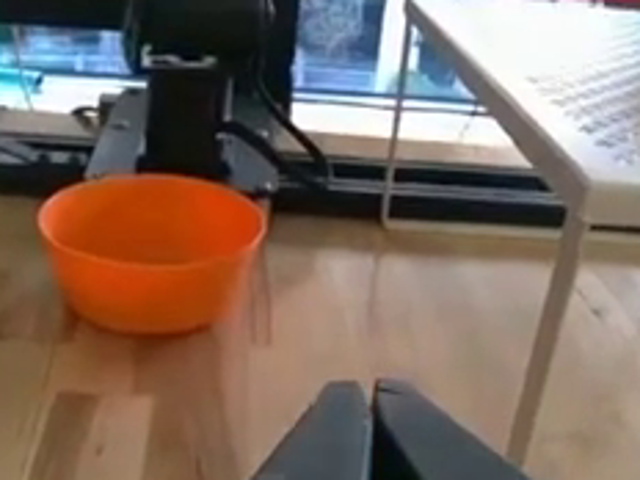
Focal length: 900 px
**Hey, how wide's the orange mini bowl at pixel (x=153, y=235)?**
Looks like 9.9 cm.

